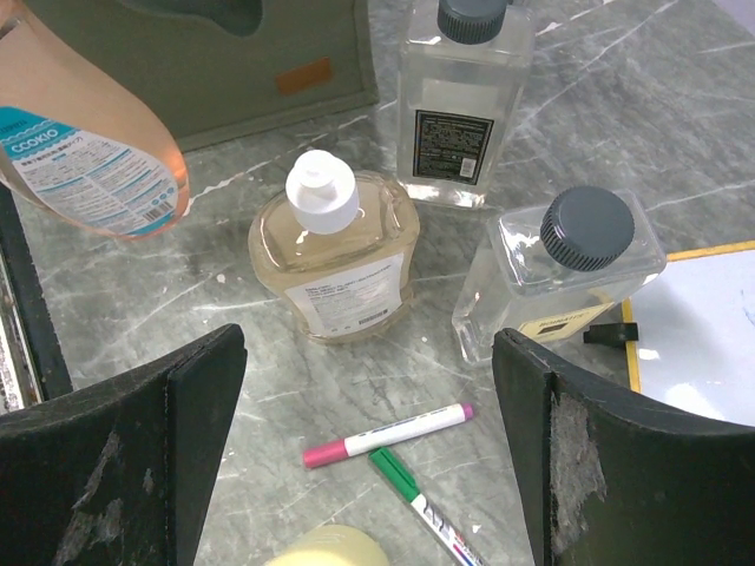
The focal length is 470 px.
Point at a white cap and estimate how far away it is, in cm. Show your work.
Location: (321, 183)
Endpoints: (312, 151), (332, 232)
Apparent size = √((332 - 312)² + (232 - 151)²) = 83 px
True size ≈ 3.6 cm
Depth = focal length × true size / apparent size = 470 × 3.6 / 83 = 20.4 cm
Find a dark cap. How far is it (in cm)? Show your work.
Location: (588, 223)
Endpoints: (555, 260), (617, 197)
Apparent size = √((617 - 555)² + (260 - 197)²) = 88 px
True size ≈ 3.7 cm
Depth = focal length × true size / apparent size = 470 × 3.7 / 88 = 19.8 cm
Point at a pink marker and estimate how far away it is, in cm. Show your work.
Location: (336, 451)
Endpoints: (303, 461), (472, 409)
Apparent size = √((472 - 303)² + (461 - 409)²) = 177 px
True size ≈ 12.3 cm
Depth = focal length × true size / apparent size = 470 × 12.3 / 177 = 32.7 cm
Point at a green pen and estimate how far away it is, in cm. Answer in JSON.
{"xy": [392, 468], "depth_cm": 31.4}
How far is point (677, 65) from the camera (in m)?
0.452
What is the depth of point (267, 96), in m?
0.414
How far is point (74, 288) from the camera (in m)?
0.379
